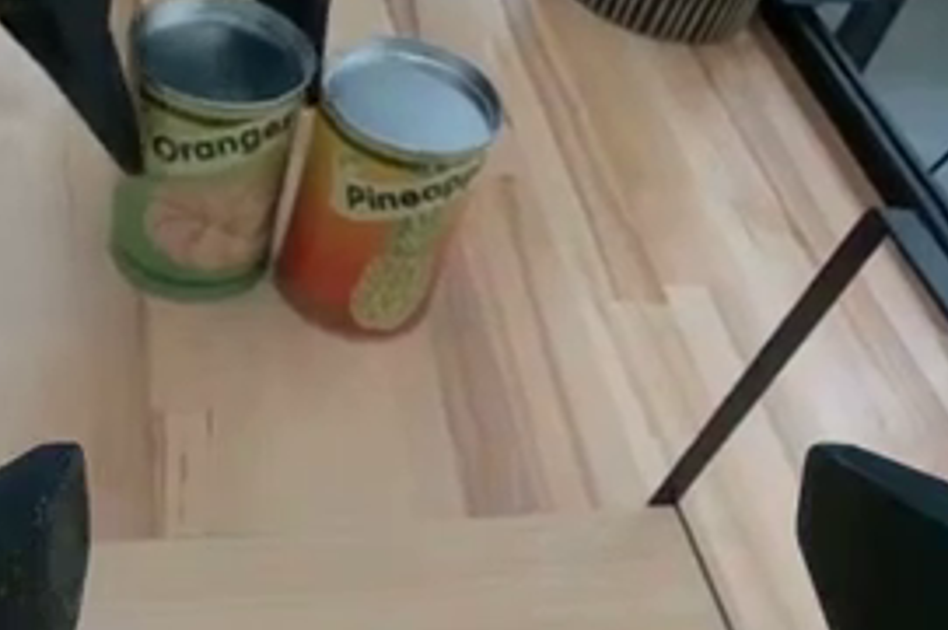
If you stood behind the lens, would the orange can seen at 383,190 be on your right compared to the green-labelled can seen at 208,148?
Answer: Yes
Would choosing the green-labelled can seen at 208,148 be an error if the request was for whichever of the green-labelled can seen at 208,148 and the orange can seen at 383,190 is further left in the image?
Answer: No
